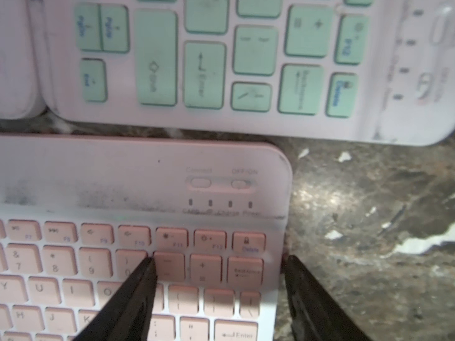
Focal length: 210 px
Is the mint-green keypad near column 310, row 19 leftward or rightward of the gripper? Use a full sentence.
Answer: Aligning the TCP with the mint-green keypad near column 310, row 19 requires a shift to the right.
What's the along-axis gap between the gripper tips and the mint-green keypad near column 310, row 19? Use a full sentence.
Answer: The gripper's remaining advance to be level with the mint-green keypad near column 310, row 19 is 0.6 inches.
